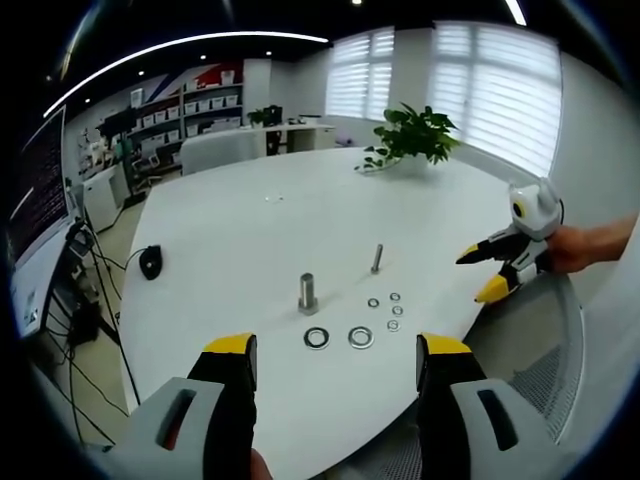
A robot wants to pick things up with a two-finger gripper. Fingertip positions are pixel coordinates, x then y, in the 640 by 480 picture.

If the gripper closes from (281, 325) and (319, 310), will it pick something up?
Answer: No

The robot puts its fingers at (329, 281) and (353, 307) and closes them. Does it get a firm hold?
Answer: No

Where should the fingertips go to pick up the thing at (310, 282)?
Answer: [[290, 303], [323, 283]]

